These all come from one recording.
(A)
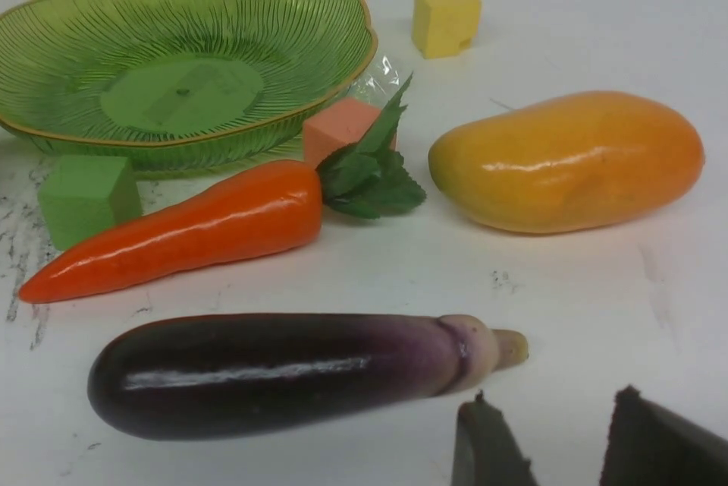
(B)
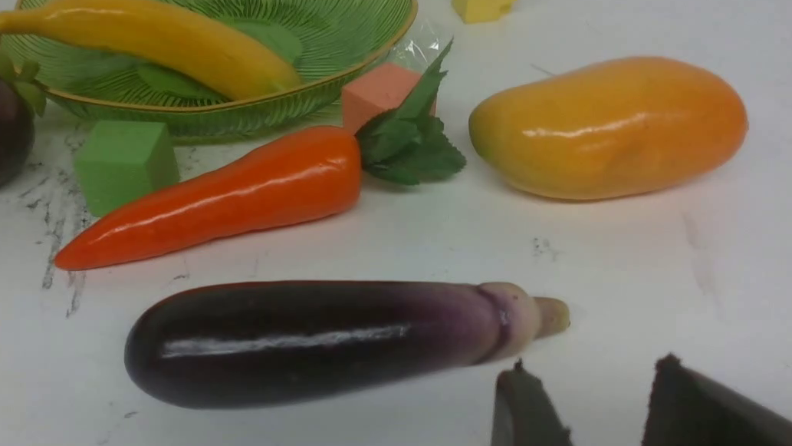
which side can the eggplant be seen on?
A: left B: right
A
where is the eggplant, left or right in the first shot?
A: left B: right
A
